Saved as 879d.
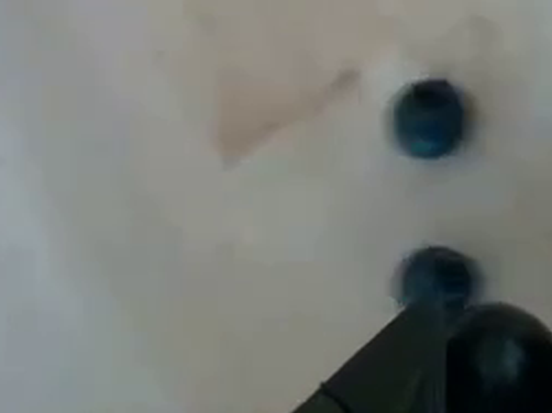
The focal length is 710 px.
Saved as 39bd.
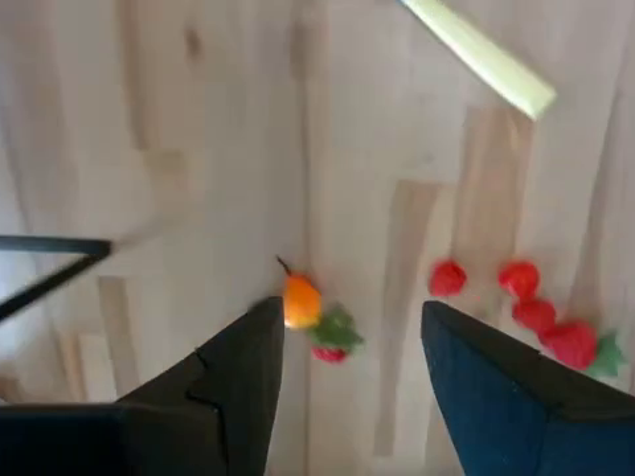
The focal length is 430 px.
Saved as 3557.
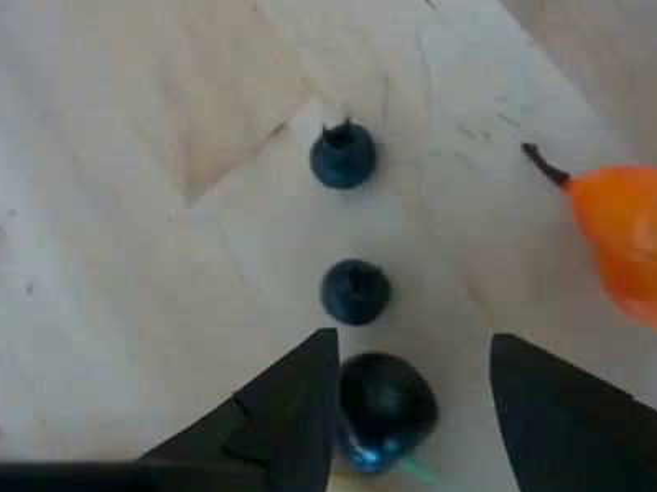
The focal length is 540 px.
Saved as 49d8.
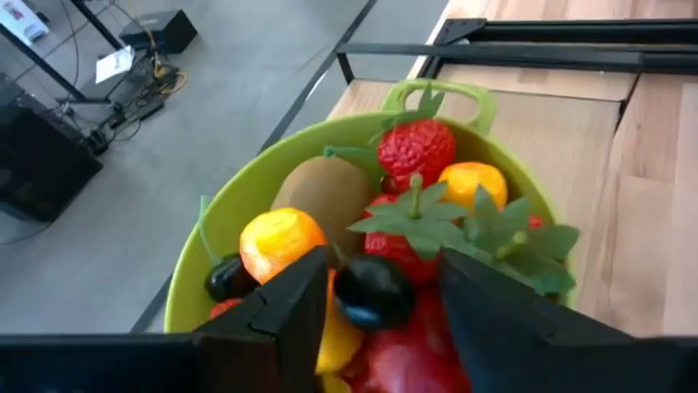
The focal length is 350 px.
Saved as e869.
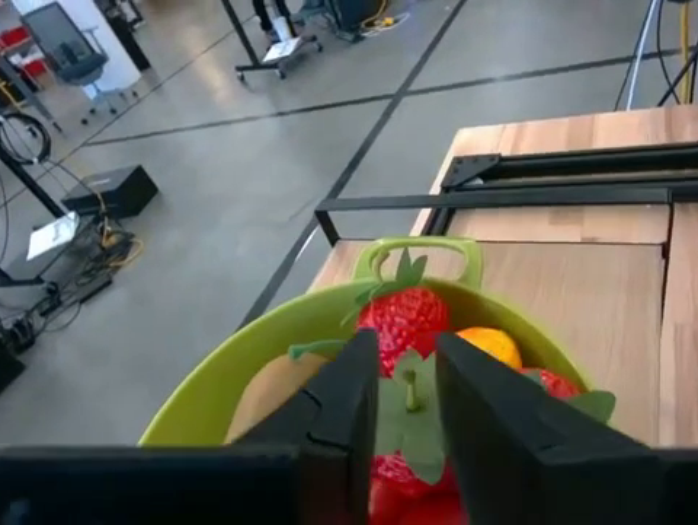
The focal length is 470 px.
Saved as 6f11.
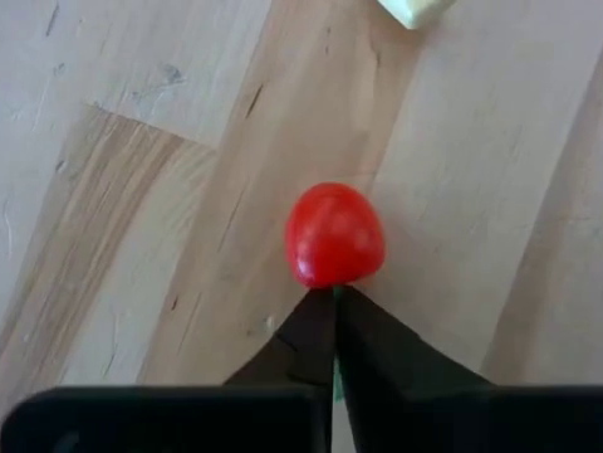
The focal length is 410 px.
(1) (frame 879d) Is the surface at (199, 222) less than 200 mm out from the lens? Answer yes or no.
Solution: Yes.
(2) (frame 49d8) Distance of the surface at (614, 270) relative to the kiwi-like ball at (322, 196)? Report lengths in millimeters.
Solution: About 287 mm.
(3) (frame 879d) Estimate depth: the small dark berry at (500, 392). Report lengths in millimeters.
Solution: About 105 mm.
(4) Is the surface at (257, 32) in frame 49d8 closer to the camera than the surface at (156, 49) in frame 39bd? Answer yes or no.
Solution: No.
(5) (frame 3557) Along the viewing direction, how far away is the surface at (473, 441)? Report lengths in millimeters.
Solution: About 117 mm.
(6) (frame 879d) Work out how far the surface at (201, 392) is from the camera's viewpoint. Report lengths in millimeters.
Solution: About 153 mm.
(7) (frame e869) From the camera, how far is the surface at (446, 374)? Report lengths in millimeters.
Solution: About 92 mm.
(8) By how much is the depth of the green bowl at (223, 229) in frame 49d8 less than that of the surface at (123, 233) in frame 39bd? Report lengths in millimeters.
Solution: 146 mm.
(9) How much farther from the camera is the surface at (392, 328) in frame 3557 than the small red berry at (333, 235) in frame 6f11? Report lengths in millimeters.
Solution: 25 mm.
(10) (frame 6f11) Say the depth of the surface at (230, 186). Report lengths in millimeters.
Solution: About 112 mm.
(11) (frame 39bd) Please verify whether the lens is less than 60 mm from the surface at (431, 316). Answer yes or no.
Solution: No.
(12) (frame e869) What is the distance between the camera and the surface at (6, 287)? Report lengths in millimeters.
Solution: About 2837 mm.
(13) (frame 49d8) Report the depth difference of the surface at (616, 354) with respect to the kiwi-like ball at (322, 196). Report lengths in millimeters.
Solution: About -108 mm.
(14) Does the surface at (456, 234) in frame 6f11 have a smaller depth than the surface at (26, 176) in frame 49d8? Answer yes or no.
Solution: Yes.
